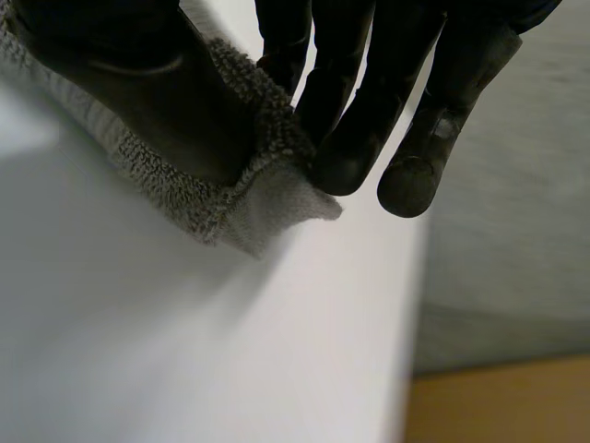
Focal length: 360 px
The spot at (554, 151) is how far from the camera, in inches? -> About 23.6 inches from the camera.
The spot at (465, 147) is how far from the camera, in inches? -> About 25.4 inches from the camera.
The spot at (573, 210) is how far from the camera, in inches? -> About 24.9 inches from the camera.
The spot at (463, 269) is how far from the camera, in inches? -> About 30.4 inches from the camera.
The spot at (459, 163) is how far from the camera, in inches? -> About 26.2 inches from the camera.
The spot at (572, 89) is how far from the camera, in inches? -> About 21.6 inches from the camera.
